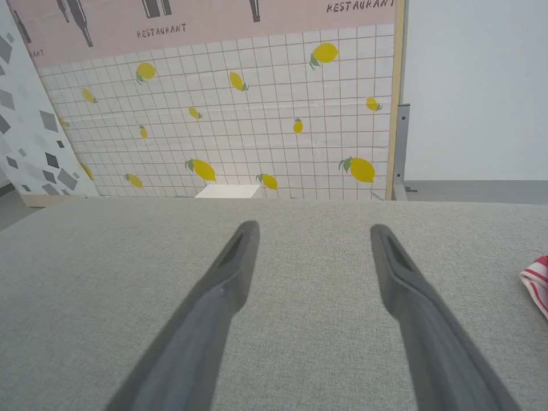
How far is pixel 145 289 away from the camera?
334 mm

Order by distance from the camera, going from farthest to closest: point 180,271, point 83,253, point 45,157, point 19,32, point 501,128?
1. point 45,157
2. point 19,32
3. point 501,128
4. point 83,253
5. point 180,271

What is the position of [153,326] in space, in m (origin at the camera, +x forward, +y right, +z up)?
(0.288, -0.118, -0.119)

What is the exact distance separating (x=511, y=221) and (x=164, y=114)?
1061 mm

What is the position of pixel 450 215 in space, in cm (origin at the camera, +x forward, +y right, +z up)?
(38.1, 25.7, -1.5)

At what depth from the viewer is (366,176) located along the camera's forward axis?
3.079 feet

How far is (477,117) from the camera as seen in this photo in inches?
35.27

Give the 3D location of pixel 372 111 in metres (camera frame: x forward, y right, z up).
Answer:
(0.826, 0.301, 0.289)

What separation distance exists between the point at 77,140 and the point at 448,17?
1453 millimetres

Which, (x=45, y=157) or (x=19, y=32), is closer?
(x=19, y=32)

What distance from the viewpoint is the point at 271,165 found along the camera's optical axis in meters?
1.027

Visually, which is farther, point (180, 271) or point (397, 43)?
point (397, 43)

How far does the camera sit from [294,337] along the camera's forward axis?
25.1cm

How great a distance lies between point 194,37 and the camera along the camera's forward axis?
2.882ft

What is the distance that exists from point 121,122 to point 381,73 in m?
0.951

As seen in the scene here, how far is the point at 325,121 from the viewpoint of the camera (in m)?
0.886

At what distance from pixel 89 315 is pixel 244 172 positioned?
805mm

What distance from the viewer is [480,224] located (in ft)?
1.146

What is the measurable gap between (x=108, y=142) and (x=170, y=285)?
3.534 ft

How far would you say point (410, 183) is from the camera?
1090 mm

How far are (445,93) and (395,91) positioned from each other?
260 millimetres

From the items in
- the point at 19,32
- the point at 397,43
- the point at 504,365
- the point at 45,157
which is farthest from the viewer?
the point at 45,157
